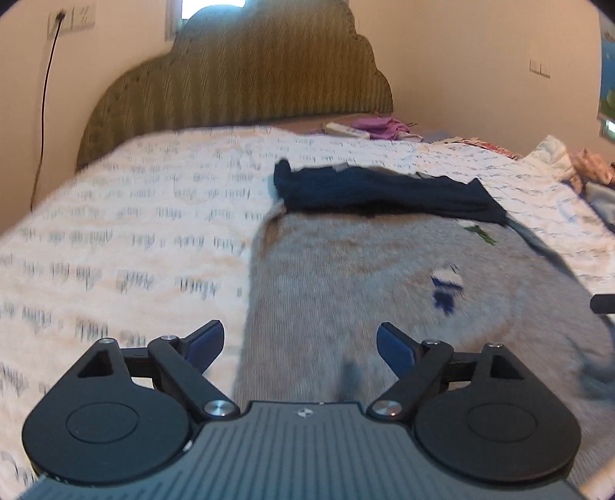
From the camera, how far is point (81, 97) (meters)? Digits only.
0.574
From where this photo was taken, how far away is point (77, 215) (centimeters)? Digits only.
31.3
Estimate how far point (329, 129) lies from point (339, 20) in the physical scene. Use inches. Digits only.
34.7
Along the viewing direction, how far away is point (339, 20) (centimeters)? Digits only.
118.1
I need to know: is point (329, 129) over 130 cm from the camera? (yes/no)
No.
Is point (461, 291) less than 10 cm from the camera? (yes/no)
No.
